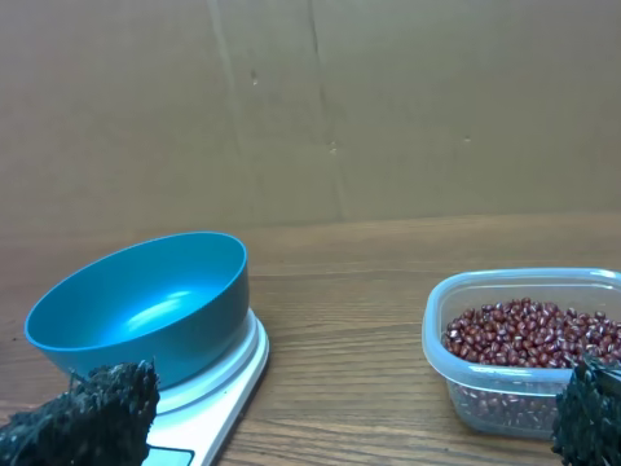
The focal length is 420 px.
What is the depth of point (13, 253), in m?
0.727
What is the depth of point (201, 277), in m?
0.419
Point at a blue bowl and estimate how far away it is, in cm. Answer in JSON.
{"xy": [153, 303], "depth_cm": 40.8}
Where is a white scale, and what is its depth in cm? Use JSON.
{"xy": [202, 405], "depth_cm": 31.5}
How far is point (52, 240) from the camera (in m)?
0.755
